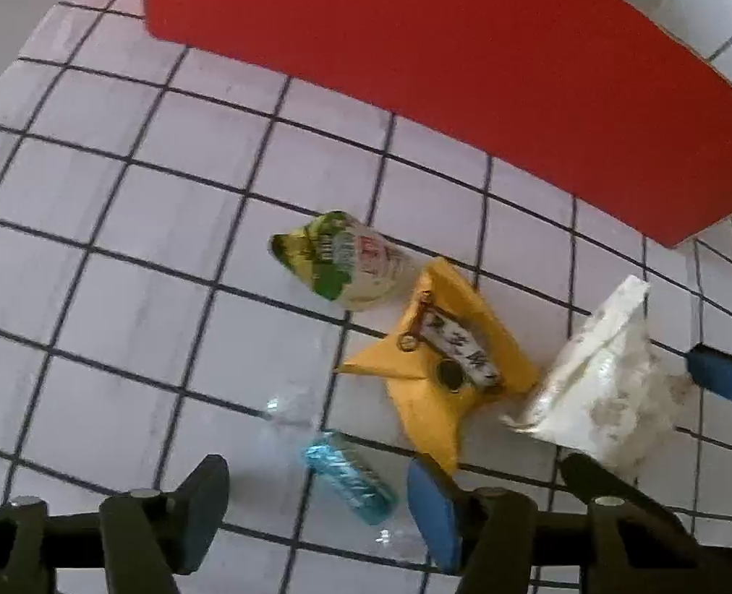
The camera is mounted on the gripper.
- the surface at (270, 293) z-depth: 19 centimeters
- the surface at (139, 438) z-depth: 16 centimeters
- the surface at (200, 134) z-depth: 20 centimeters
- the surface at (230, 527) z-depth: 16 centimeters
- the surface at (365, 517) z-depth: 17 centimeters
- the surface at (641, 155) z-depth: 21 centimeters
